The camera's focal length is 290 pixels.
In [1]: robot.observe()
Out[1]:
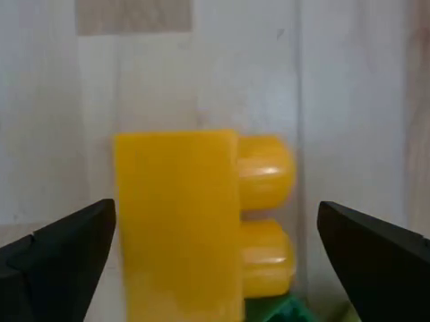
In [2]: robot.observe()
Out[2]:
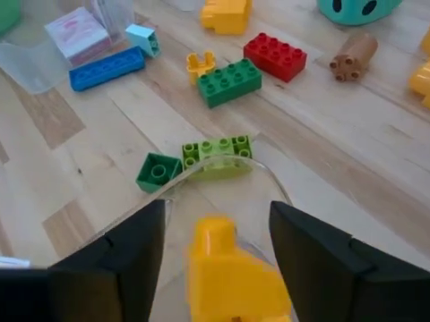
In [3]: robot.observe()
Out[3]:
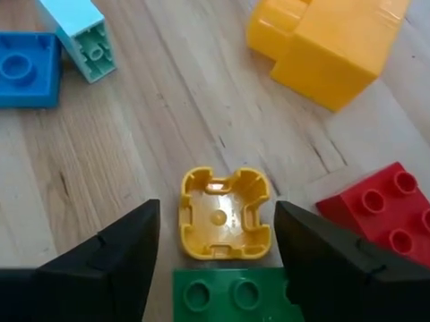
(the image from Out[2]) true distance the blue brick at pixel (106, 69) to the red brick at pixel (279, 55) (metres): 0.21
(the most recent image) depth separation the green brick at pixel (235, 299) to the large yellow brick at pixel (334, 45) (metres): 0.03
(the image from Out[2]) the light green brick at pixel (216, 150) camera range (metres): 0.27
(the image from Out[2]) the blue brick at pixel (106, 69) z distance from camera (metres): 0.36
